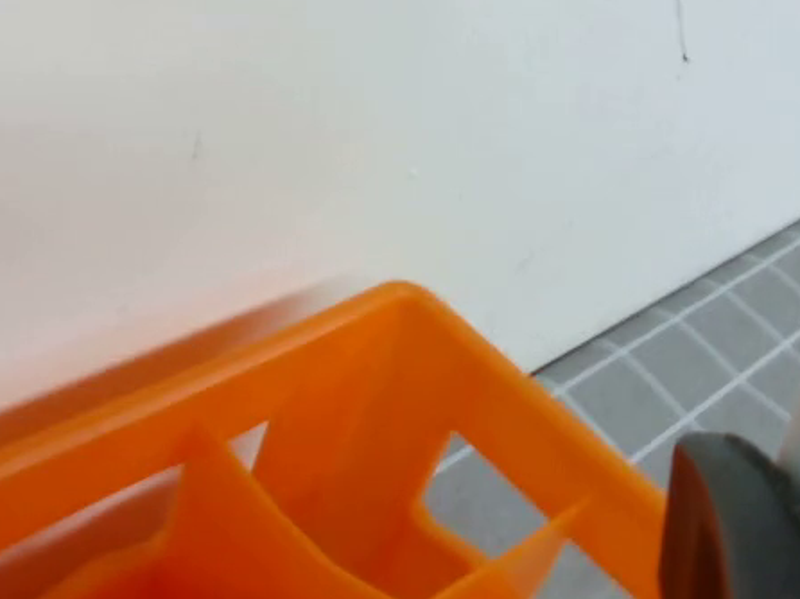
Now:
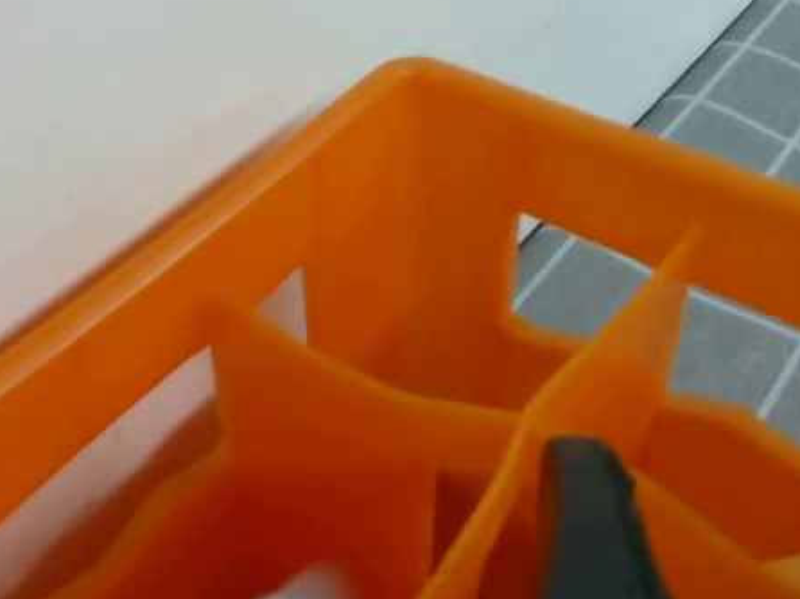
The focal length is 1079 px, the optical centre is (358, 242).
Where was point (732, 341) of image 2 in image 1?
[585, 577]
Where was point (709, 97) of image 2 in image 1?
[632, 353]
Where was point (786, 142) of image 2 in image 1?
[683, 416]
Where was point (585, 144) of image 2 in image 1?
[523, 400]
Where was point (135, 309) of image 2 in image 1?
[148, 423]
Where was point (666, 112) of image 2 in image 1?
[593, 353]
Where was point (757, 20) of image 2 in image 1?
[693, 299]
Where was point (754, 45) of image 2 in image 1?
[682, 321]
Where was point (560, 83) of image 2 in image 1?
[515, 310]
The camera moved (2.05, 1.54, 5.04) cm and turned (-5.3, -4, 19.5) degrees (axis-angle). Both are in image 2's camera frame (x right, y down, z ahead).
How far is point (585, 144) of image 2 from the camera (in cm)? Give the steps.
In image 1: (523, 400)
Lens distortion: small
Corrected for the turn = (523, 400) rotated by (5.3, 4, -19.5) degrees = (625, 225)
Parallax in y = 225 - 144 = 81 px
Pixels from centre = 225 - 242 = -17 px
Depth = (focal length · move down - pixels from centre · move ahead) / parallax = (1079 · 1.54 - (-17) · 5.04) / 81 = (1661.66 - (-85.68)) / 81 = 1747.34 / 81 = 21.6 cm
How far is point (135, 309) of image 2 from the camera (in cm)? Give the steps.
In image 1: (148, 423)
Lens distortion: small
Corrected for the turn = (148, 423) rotated by (5.3, 4, -19.5) degrees = (280, 368)
Parallax in x = 280 - 135 = 145 px
Pixels from centre = 280 - 358 = -78 px
Depth = (focal length · move right - pixels from centre · move ahead) / parallax = (1079 · 2.05 - (-78) · 5.04) / 145 = (2211.95 - (-393.12)) / 145 = 2605.07 / 145 = 18.0 cm
